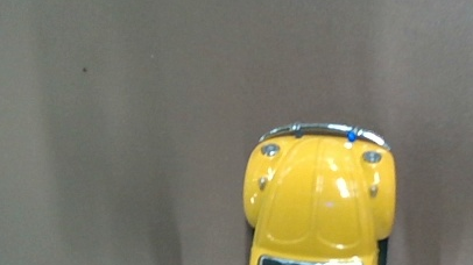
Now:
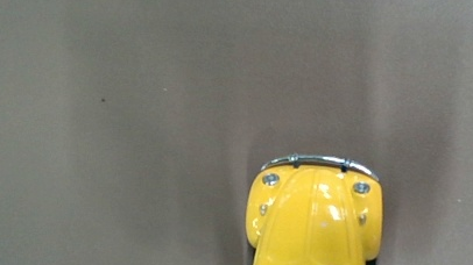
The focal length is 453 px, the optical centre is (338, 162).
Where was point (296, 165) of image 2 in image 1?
[298, 135]
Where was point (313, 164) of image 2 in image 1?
[317, 134]
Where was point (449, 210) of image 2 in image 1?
[468, 183]
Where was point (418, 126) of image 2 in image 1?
[433, 89]
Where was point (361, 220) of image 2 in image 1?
[372, 192]
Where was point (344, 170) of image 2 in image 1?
[352, 139]
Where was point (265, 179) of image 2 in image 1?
[263, 150]
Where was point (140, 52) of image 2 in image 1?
[122, 15]
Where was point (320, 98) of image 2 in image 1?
[324, 61]
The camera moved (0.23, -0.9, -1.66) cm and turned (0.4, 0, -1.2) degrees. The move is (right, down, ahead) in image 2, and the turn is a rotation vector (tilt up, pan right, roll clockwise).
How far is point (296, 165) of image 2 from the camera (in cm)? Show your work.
In image 1: (298, 135)
Lens distortion: small
Without the rotation = (298, 135) rotated by (-0.4, 0, 1.2) degrees = (299, 137)
Disparity in y = 137 - 165 = -28 px
Pixels from centre = 137 - 162 = -25 px
Depth = (focal length * move down - pixels from centre * move ahead) / disparity = (453 * (-0.9) - (-25) * (-1.66)) / (-28) = (-407.7 - 41.5) / (-28) = -449.2 / (-28) = 16.0 cm
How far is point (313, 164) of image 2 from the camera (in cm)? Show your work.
In image 1: (317, 134)
Lens distortion: small
Without the rotation = (317, 134) rotated by (-0.4, 0, 1.2) degrees = (318, 137)
Disparity in y = 137 - 164 = -27 px
Pixels from centre = 137 - 162 = -25 px
Depth = (focal length * move down - pixels from centre * move ahead) / disparity = (453 * (-0.9) - (-25) * (-1.66)) / (-27) = (-407.7 - 41.5) / (-27) = -449.2 / (-27) = 16.6 cm
